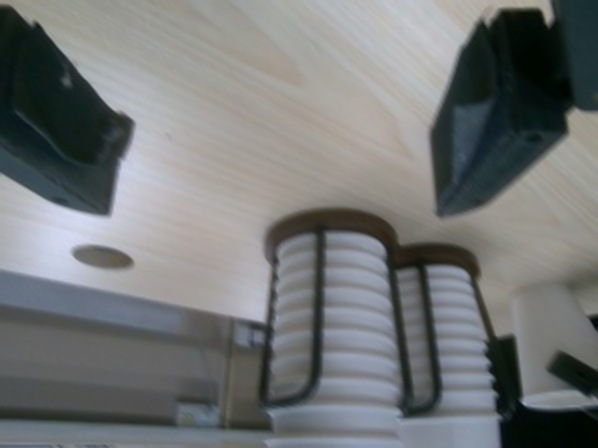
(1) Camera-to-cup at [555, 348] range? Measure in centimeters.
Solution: Roughly 37.2 centimeters.
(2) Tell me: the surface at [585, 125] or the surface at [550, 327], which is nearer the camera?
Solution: The surface at [585, 125].
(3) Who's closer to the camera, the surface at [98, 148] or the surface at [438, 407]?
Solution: The surface at [98, 148].
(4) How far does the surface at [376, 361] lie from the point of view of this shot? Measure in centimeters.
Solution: Roughly 25.1 centimeters.
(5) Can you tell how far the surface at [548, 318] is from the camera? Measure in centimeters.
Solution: Roughly 38.8 centimeters.
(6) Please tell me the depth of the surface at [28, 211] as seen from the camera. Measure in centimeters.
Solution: Roughly 28.9 centimeters.
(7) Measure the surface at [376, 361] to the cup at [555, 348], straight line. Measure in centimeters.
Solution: Roughly 23.0 centimeters.
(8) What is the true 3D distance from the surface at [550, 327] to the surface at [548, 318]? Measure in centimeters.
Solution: Roughly 0.9 centimeters.
